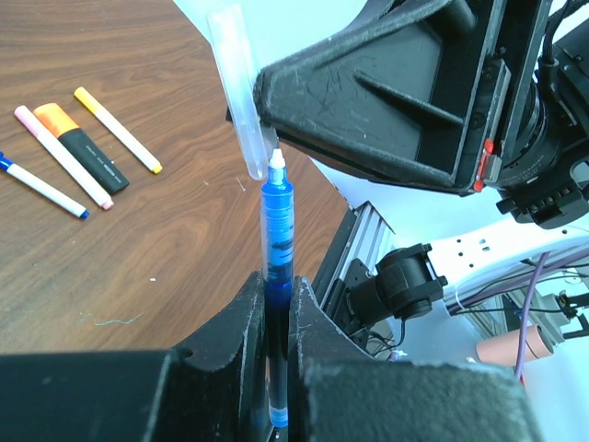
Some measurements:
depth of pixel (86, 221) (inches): 13
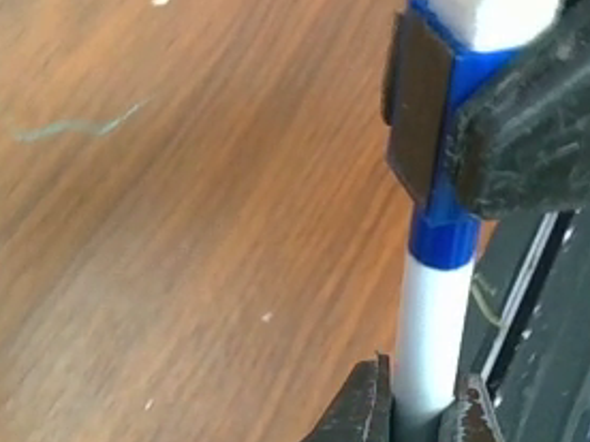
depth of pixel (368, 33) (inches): 13
